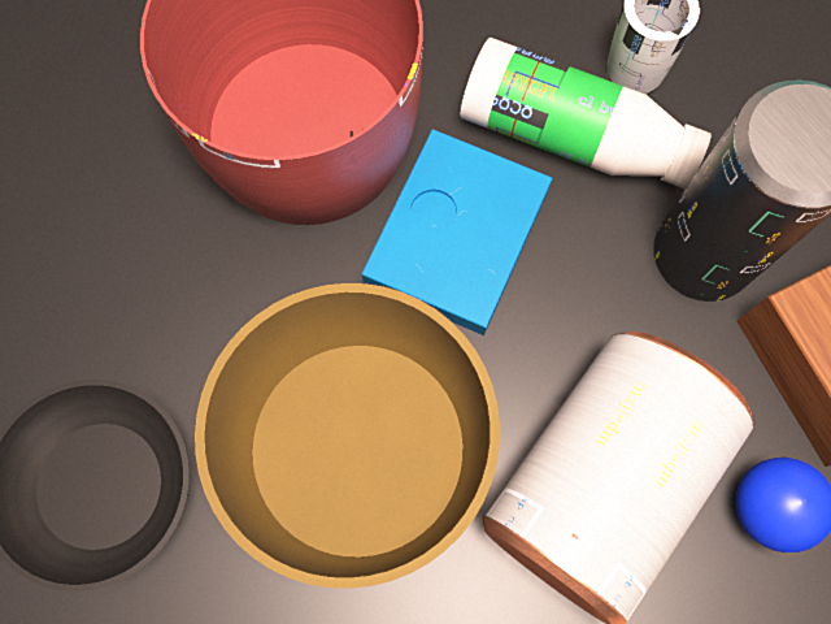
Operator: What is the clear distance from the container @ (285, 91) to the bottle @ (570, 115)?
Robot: 2.3 centimetres.
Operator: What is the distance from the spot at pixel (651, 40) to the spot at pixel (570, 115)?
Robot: 5.1 centimetres.
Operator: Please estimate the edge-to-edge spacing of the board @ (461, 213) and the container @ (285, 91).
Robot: 0.7 centimetres.
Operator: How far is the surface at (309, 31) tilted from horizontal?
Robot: 78°.
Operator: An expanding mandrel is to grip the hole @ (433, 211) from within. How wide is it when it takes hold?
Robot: 2.4 centimetres.
